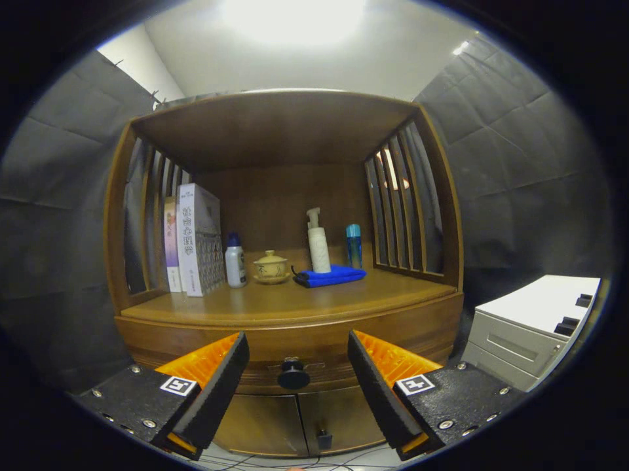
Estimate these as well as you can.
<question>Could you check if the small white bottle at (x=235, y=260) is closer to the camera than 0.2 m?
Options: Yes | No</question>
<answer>No</answer>
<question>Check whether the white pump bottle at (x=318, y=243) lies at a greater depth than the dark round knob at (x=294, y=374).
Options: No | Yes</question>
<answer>Yes</answer>
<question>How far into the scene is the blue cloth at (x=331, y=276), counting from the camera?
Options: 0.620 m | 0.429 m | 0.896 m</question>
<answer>0.429 m</answer>
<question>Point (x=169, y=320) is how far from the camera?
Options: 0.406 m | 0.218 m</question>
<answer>0.218 m</answer>
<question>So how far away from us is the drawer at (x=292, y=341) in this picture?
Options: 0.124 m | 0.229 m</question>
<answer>0.229 m</answer>
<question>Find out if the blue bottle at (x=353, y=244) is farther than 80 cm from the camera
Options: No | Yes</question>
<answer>No</answer>
